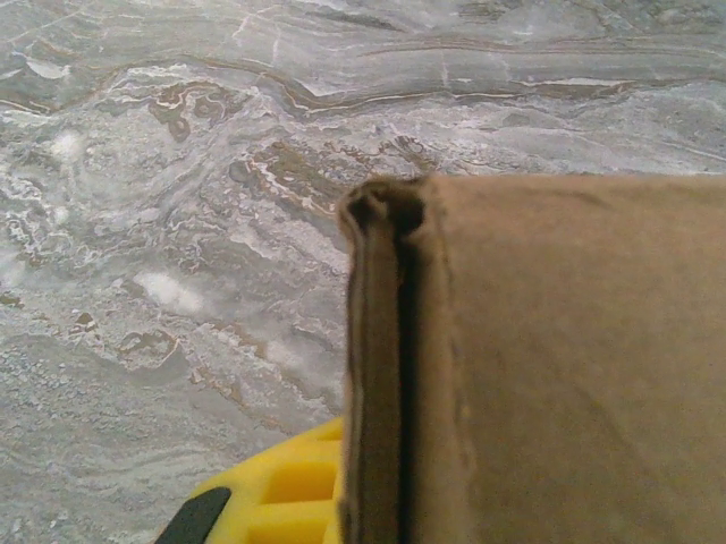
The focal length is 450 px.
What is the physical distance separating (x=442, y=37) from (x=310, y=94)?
0.104 metres

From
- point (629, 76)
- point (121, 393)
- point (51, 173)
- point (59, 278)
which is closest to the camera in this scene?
point (121, 393)

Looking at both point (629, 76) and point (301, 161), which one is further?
point (629, 76)

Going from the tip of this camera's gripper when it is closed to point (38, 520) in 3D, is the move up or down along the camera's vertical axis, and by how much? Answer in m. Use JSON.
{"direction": "down", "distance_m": 0.045}

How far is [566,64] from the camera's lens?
282mm

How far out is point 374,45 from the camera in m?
0.283

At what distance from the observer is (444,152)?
23.6 cm

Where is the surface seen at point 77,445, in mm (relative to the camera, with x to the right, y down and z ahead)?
(-102, 61, 154)

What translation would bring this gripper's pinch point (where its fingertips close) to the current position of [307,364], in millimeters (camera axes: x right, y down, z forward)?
(-25, 1, 80)

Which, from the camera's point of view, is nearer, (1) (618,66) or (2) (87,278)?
(2) (87,278)

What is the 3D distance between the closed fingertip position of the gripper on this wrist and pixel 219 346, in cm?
10.2

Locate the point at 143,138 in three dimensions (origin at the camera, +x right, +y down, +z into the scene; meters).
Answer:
(-0.118, -0.070, 0.232)

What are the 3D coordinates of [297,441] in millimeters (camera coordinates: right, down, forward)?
(-12, 29, 77)

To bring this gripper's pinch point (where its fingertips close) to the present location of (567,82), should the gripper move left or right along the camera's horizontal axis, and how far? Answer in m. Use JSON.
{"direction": "right", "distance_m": 0.121}

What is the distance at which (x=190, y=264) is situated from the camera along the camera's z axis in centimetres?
19.4

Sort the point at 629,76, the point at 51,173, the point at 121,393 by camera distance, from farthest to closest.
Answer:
the point at 629,76 → the point at 51,173 → the point at 121,393

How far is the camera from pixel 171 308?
0.598 ft

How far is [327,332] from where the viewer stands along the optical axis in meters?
0.180

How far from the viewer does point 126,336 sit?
0.575 ft

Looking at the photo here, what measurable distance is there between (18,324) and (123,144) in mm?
103

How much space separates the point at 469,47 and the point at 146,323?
252 millimetres

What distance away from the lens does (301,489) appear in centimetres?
7.2

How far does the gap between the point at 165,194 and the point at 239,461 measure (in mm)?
131

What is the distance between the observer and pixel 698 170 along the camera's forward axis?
0.236 meters

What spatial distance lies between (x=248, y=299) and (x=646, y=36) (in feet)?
1.045
